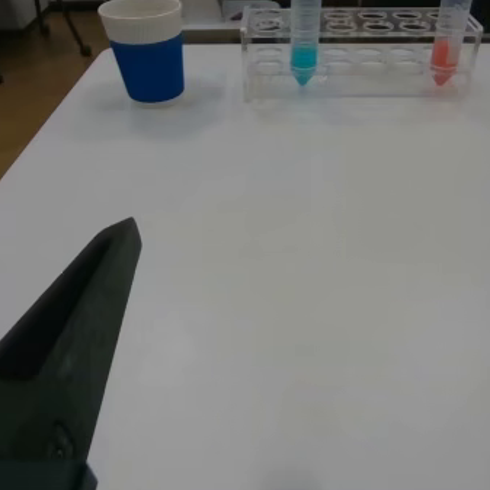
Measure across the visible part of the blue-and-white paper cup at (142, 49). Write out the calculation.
True size ≈ 6.2 cm
Edge pixels: (114, 51), (180, 48)
Size in the image = √((180 − 114)² + (51 − 48)²) = 66 px
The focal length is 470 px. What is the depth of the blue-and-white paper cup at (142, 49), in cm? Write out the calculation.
Depth = focal length × true size / size in the image = 470 × 6.2 / 66 = 44.2 cm
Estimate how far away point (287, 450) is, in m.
0.228
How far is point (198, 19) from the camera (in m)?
1.978
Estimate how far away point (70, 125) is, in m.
0.456
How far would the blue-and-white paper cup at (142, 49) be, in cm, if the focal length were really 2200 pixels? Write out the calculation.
Depth = focal length × true size / size in the image = 2200 × 6.2 / 66 = 206.7 cm
